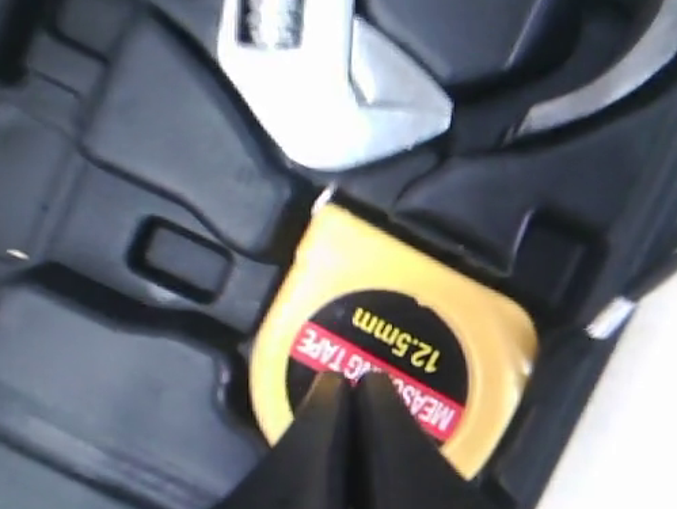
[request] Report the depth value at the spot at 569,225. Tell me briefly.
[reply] About 5.8 inches.
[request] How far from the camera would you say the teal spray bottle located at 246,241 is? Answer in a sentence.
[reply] I don't see a teal spray bottle.
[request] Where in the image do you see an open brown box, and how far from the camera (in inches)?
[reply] I can't tell, because I don't see any open brown box.
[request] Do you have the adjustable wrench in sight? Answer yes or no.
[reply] yes
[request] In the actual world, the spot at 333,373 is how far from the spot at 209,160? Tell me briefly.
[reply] approx 2.2 inches
